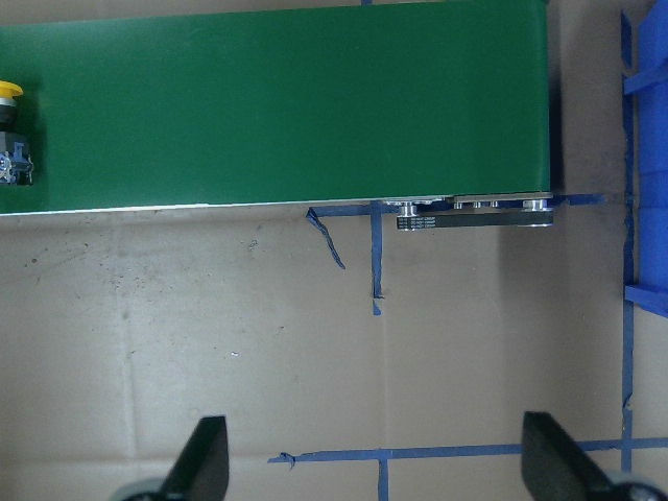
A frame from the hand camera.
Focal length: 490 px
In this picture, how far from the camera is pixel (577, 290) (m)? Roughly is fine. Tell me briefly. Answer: The distance from the camera to pixel (577, 290) is 0.47 metres.
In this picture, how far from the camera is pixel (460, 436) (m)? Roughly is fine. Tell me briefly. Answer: The distance from the camera to pixel (460, 436) is 0.48 metres.
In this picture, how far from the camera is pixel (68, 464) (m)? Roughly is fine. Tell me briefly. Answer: The distance from the camera to pixel (68, 464) is 0.49 metres.
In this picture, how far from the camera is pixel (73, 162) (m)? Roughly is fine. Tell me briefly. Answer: The distance from the camera to pixel (73, 162) is 0.40 metres.
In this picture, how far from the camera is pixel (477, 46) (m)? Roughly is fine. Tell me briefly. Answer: The distance from the camera to pixel (477, 46) is 0.38 metres.
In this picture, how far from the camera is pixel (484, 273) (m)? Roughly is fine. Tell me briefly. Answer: The distance from the camera to pixel (484, 273) is 0.47 metres.
